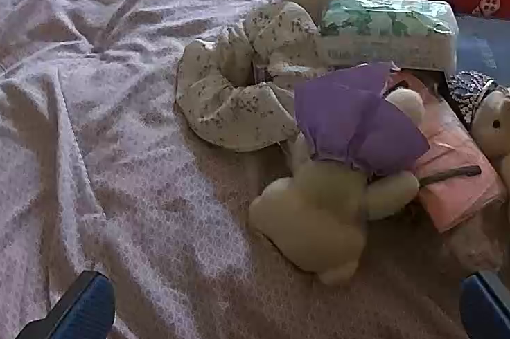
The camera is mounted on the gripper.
The breadth of the purple hat at 346,120 is about 42 millimeters.
